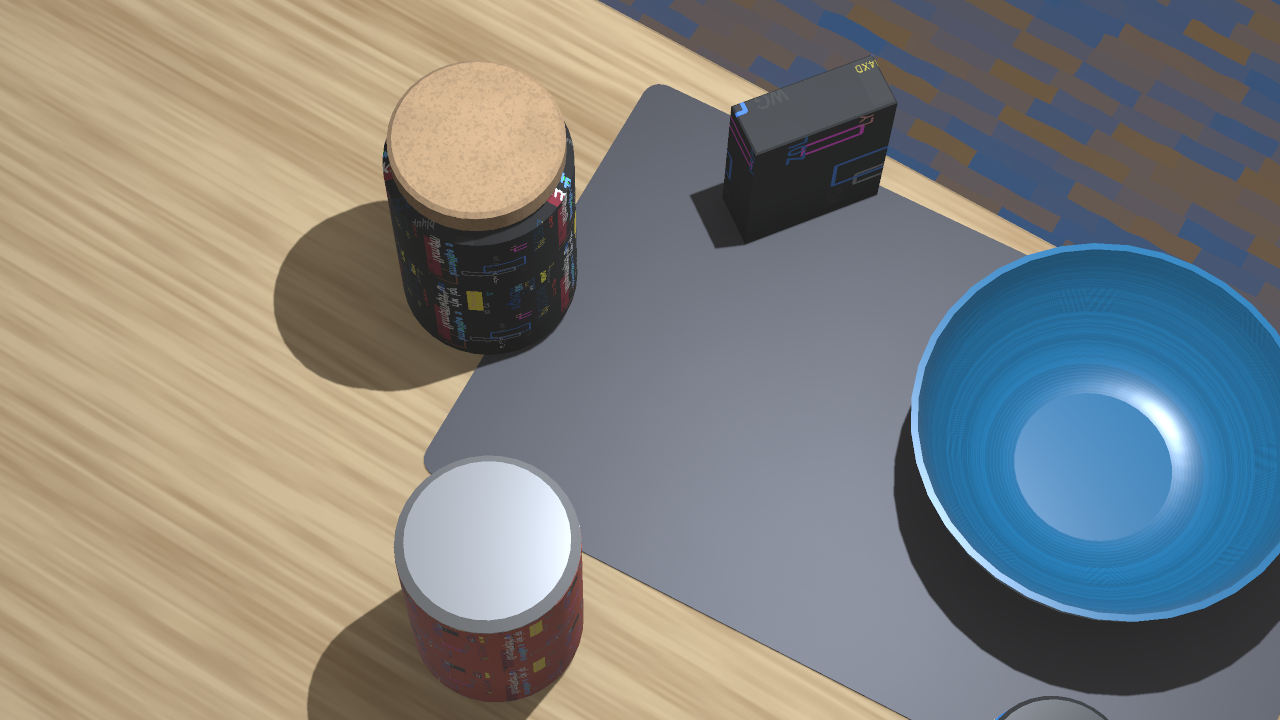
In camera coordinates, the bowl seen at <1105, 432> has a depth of one hundred eleven centimetres.
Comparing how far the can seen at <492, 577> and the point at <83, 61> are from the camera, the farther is the point at <83, 61>.
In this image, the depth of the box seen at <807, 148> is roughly one hundred eight centimetres.
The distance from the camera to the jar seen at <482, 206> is one hundred centimetres.
